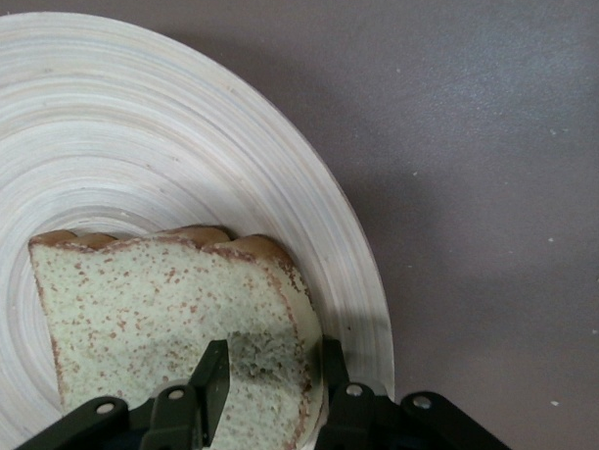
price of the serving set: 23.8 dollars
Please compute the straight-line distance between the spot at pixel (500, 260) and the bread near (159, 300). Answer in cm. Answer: 15.5 centimetres
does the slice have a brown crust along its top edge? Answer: yes, there's a brown crust along its top edge.
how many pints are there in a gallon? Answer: there are 8 pints in a gallon.
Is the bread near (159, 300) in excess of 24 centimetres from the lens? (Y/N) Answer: N
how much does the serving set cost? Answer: 23.8 dollars
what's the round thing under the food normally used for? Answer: serving or holding food
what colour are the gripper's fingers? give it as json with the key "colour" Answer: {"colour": "black"}
